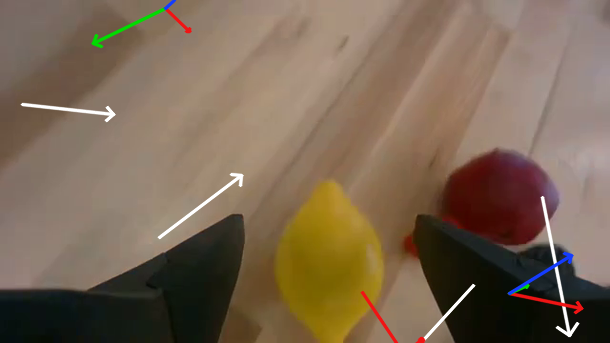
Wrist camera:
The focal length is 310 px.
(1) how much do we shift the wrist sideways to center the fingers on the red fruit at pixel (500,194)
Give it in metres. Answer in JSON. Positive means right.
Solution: {"right_m": 0.076}
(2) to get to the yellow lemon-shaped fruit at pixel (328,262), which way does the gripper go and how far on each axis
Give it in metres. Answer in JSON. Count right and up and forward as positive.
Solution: {"right_m": -0.002, "up_m": -0.012, "forward_m": -0.003}
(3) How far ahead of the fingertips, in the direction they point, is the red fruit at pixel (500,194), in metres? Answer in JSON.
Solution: {"result_m": 0.029}
